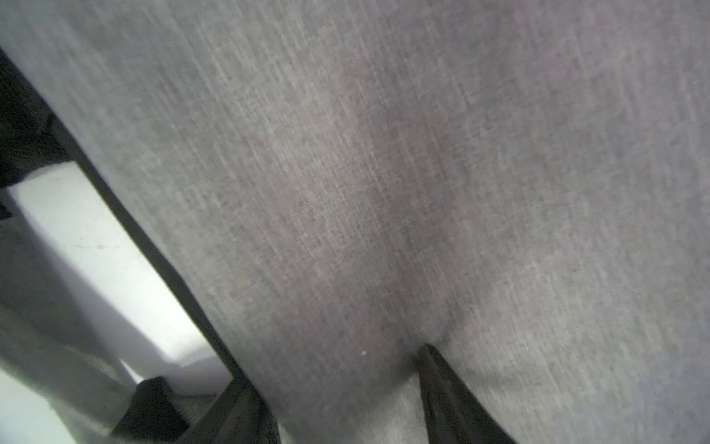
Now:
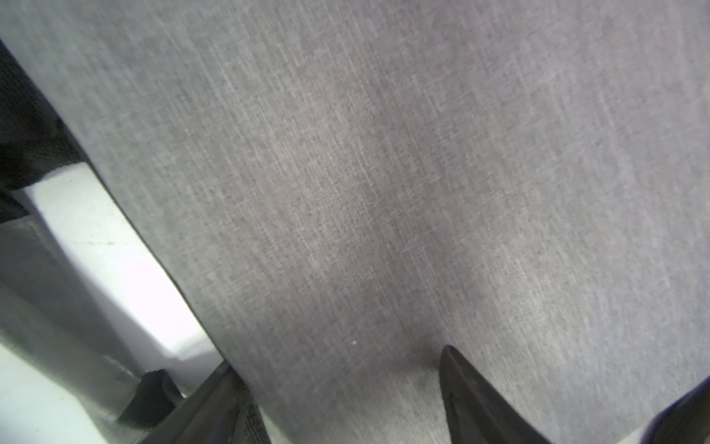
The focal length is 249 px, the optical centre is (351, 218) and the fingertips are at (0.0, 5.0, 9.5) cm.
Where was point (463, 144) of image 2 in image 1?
[496, 144]
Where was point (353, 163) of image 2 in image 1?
[361, 165]
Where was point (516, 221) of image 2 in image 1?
[553, 236]
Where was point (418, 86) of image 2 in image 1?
[445, 71]
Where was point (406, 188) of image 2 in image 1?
[422, 195]
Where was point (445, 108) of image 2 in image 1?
[478, 98]
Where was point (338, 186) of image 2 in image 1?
[344, 189]
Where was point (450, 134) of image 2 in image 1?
[481, 131]
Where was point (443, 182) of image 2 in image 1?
[467, 188]
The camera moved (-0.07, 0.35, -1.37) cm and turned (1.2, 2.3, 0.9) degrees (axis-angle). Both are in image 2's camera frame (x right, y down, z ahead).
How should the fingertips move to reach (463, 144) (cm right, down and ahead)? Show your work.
Match in image 1: (496, 144)
Lens distortion: small
Without the rotation = (496, 144) rotated by (-1.2, -2.3, -0.9) degrees = (481, 149)
Parallax in x = 481 - 463 = 18 px
Pixels from centre = 481 - 351 = 130 px
Depth = (focal length * move right - pixels from centre * move ahead) / parallax = (249 * (-0.07) - 130 * (-1.37)) / 18 = (-17.43 - (-178.1)) / 18 = 160.67 / 18 = 8.9 cm
Right of the camera ≈ 4.0 cm
Down from the camera ≈ -2.5 cm
From the fingertips = (right, down, depth) - fingertips = (4.0, -2.5, 8.9) - (0.0, 5.0, 9.5) = (4.0, -7.5, -0.6) cm
Between the fingers? no
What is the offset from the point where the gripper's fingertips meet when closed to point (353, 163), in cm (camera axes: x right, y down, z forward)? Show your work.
Match in image 1: (361, 165)
Lens distortion: small
Without the rotation = (361, 165) rotated by (-1.2, -2.3, -0.9) degrees = (350, 170)
Parallax in y = 170 - 163 = 7 px, too small to triangulate
Estimated depth ≈ 8.5 cm
Right of the camera = (x - centre x) * depth / focal length = (353 - 351) * 8.5 / 249 = 0.1 cm
Down from the camera = (y - centre y) * depth / focal length = (163 - 218) * 8.5 / 249 = -1.9 cm
From the fingertips = (right, down, depth) - fingertips = (0.1, -1.9, 8.5) - (0.0, 5.0, 9.5) = (0.1, -6.9, -1.0) cm
Between the fingers? no
